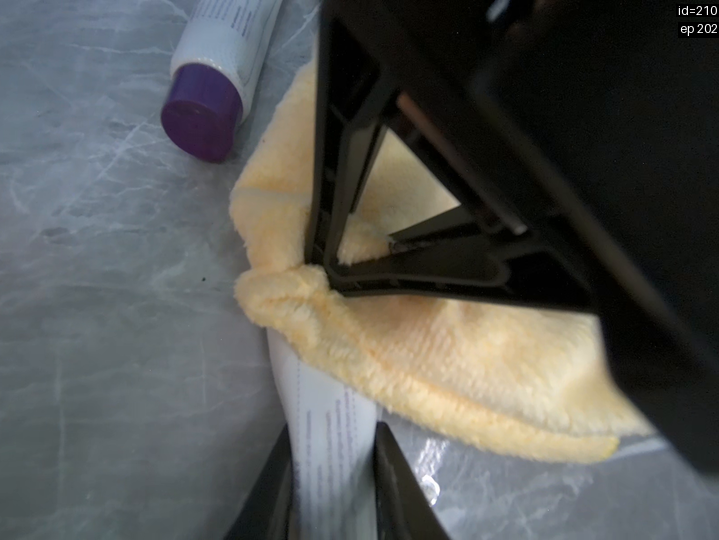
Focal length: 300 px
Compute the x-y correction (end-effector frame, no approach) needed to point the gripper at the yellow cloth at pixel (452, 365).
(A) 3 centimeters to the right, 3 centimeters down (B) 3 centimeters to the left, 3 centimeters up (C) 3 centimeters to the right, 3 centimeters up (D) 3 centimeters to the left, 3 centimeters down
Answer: (C) 3 centimeters to the right, 3 centimeters up
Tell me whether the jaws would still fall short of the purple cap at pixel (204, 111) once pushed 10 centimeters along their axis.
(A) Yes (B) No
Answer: (B) No
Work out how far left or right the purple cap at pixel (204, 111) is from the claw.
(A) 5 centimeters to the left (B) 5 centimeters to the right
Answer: (A) 5 centimeters to the left
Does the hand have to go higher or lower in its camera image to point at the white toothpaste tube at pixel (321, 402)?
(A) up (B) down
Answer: (A) up
